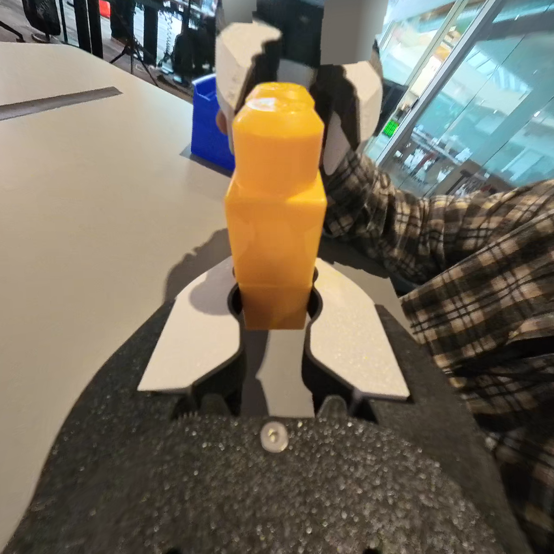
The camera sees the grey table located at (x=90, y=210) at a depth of 24.3 centimetres.
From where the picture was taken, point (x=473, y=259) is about 33.9 centimetres away.
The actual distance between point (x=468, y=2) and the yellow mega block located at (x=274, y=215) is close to 561.9 centimetres.
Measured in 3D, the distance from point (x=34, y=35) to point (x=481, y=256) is 401.6 centimetres.
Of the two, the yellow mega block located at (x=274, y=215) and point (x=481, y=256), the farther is point (x=481, y=256).
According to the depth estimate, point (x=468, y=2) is 323.6 centimetres from the camera.
